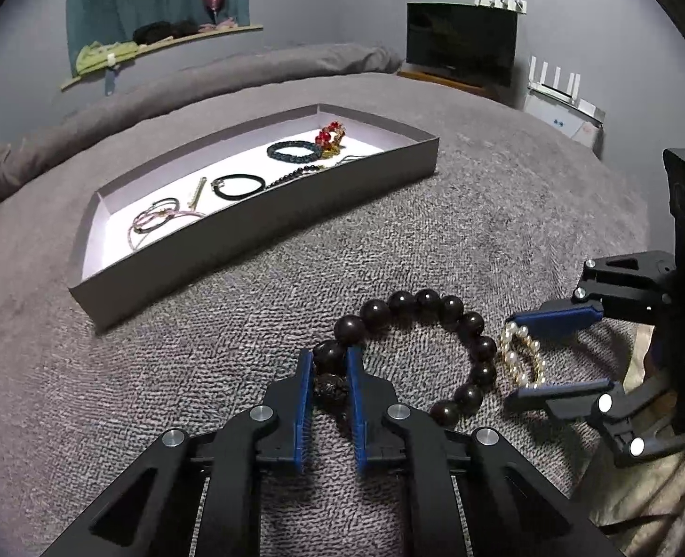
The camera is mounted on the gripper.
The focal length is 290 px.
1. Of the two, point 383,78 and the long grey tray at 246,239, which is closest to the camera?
the long grey tray at 246,239
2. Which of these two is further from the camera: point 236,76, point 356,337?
point 236,76
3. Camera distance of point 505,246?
19.2 cm from the camera.
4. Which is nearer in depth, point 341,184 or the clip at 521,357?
That would be the clip at 521,357.
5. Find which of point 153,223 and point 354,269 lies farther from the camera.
Point 153,223, I'd say.
